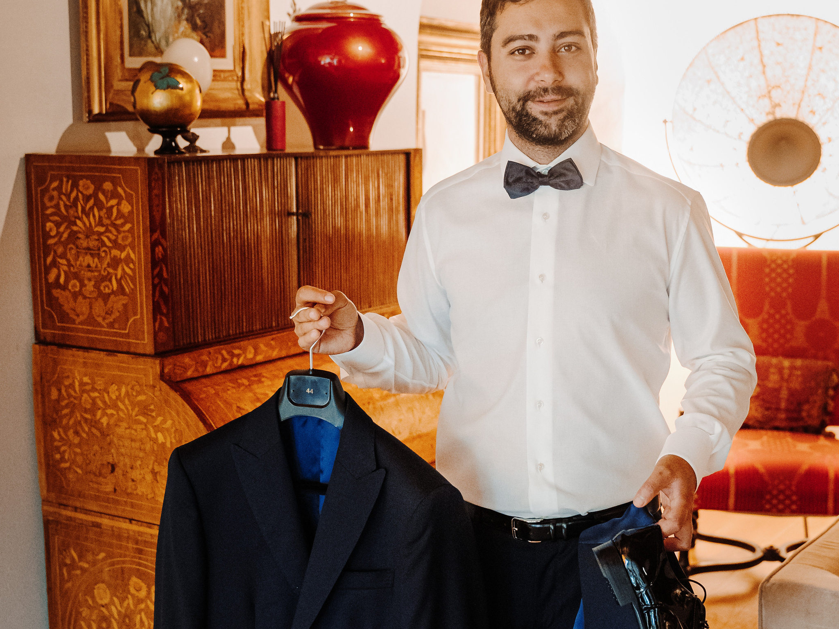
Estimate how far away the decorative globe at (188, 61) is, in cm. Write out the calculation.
Endpoints: (165, 48), (211, 84)
Physical size ≈ 12.7 cm
Size in pixels = √((211 - 165)² + (84 - 48)²) = 58 px
Focal length ≈ 1220 px
Distance = focal length · physical size / size in pixels = 1220 · 12.7 / 58 = 267.1 cm
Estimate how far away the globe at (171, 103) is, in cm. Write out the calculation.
Endpoints: (167, 62), (167, 154)
Physical size ≈ 18.9 cm
Size in pixels = 154 - 62 = 92 px
Distance = focal length · physical size / size in pixels = 1220 · 18.9 / 92 = 250.6 cm
